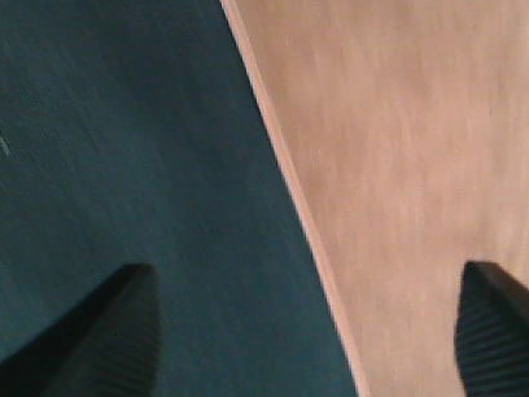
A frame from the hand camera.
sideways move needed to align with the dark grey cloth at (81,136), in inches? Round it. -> About 3 in to the left, I think.
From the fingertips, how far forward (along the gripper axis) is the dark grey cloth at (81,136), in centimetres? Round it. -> Estimated 12 cm.
